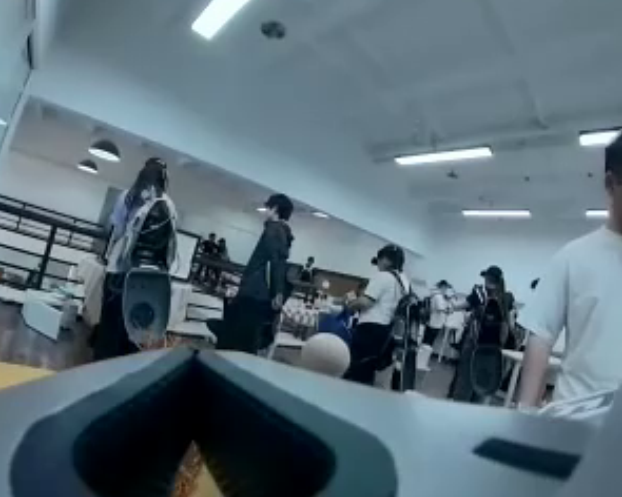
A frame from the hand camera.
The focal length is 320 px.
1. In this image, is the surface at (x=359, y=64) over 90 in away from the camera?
yes
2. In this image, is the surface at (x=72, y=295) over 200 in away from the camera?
no
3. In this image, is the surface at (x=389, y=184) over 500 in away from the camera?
no
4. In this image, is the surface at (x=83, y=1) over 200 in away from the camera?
no
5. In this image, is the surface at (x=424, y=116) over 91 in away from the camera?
yes
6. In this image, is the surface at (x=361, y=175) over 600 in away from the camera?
no
